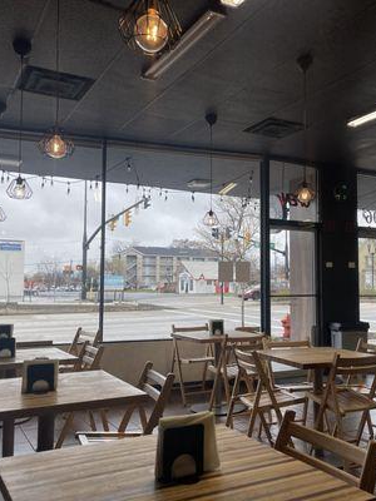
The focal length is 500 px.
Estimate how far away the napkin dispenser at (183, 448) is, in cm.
147.9
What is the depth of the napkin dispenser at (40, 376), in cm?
263.2
